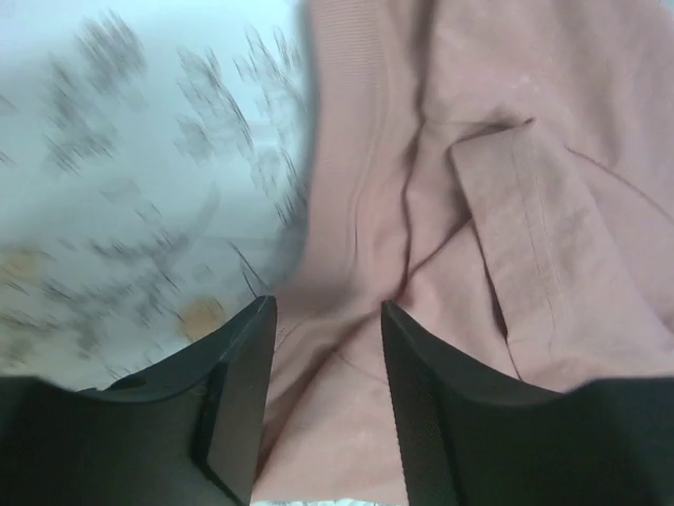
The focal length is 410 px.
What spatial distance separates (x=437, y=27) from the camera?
0.143 m

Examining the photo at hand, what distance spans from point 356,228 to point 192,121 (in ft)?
0.236

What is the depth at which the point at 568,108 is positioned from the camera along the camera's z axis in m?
0.169

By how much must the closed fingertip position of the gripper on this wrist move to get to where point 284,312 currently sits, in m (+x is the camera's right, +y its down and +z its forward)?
(-0.017, 0.005, 0.022)

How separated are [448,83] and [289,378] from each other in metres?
0.135

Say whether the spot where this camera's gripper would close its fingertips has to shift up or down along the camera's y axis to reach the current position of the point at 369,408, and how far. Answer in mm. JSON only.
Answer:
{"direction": "down", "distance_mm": 51}

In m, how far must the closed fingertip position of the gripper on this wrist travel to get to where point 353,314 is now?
0.029

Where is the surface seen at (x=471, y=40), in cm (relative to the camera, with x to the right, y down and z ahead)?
(5.1, -7.8, 14.8)

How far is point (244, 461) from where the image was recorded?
0.103 m

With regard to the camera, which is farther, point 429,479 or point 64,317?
point 64,317

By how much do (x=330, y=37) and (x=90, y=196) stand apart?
0.333ft

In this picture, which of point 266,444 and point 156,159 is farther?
point 266,444

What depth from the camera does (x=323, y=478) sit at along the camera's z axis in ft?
0.635

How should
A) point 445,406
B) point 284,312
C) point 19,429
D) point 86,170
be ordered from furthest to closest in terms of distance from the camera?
point 284,312 > point 86,170 > point 445,406 > point 19,429

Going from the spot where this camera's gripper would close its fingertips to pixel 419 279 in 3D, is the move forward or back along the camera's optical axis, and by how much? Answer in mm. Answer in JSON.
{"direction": "forward", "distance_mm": 28}

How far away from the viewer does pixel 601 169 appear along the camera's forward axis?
0.179m

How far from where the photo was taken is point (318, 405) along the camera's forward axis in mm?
181

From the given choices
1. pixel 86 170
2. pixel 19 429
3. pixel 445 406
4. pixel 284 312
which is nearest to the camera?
pixel 19 429

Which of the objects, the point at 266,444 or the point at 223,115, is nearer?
the point at 223,115

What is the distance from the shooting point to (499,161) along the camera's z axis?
16.5 centimetres

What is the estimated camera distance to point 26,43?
128mm

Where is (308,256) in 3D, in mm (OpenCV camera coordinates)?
(-8, 0, 165)

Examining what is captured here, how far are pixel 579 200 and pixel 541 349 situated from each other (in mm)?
69

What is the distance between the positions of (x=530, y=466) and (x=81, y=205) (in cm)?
15.6

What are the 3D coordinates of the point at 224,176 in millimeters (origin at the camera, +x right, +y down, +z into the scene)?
(-39, -30, 154)

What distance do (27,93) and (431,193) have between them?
0.147 m

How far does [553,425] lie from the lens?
40 millimetres
